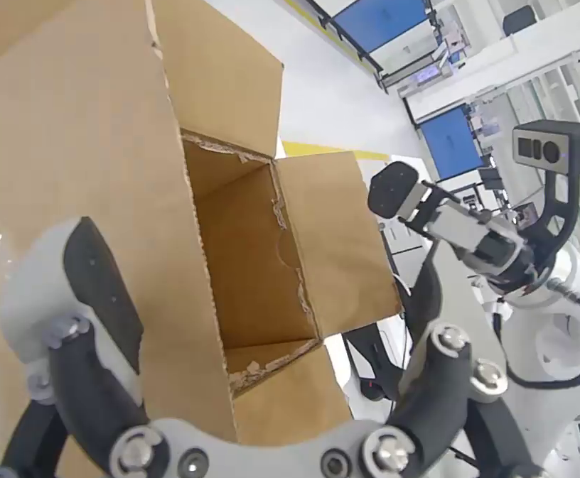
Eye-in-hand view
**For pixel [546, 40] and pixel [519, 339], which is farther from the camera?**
pixel [546, 40]

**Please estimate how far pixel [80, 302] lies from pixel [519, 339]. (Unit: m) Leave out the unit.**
0.43

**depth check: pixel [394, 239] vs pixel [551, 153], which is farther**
pixel [394, 239]

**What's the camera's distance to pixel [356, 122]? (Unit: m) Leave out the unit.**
3.81

